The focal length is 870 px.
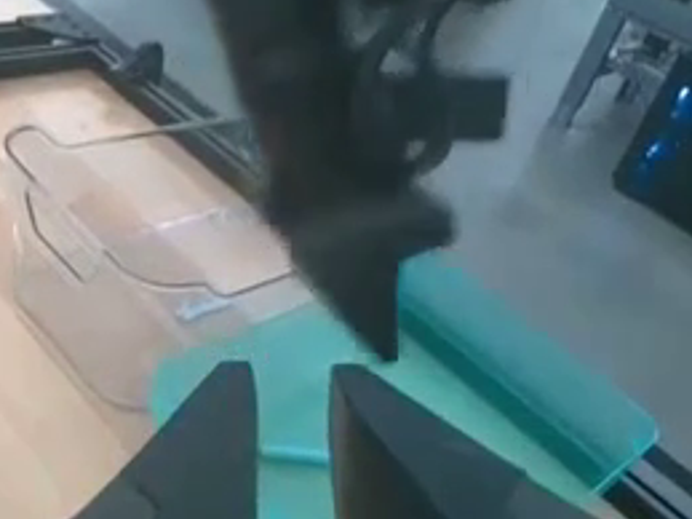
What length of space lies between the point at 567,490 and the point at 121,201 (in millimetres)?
385

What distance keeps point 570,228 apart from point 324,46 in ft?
9.135

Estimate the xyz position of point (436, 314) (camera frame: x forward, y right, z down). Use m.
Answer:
(0.628, 0.062, 0.039)

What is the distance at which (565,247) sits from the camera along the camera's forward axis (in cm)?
291.9

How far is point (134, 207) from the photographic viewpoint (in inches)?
26.32

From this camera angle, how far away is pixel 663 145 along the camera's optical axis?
10.999 feet

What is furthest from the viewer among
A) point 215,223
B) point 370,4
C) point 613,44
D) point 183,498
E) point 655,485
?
point 613,44

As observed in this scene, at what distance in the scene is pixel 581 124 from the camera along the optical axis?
3.847m

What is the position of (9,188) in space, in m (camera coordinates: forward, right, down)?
(0.637, -0.262, -0.055)

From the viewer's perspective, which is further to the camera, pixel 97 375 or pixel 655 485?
pixel 655 485

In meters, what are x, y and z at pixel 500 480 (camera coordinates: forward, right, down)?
(0.070, 0.012, 0.018)

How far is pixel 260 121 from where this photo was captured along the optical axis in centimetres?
37.1

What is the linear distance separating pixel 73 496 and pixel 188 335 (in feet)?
0.510

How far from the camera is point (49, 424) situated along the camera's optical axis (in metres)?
0.474

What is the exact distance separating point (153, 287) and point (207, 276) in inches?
1.81

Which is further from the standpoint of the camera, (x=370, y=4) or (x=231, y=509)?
(x=370, y=4)

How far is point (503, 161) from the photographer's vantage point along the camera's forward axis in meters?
3.309

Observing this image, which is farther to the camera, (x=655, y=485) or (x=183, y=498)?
(x=655, y=485)

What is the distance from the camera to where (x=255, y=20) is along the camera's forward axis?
348 mm

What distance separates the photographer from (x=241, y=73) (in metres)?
0.364

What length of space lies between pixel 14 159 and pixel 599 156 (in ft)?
10.605

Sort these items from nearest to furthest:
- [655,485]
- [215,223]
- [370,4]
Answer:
1. [370,4]
2. [655,485]
3. [215,223]

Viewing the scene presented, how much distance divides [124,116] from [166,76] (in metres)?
0.074
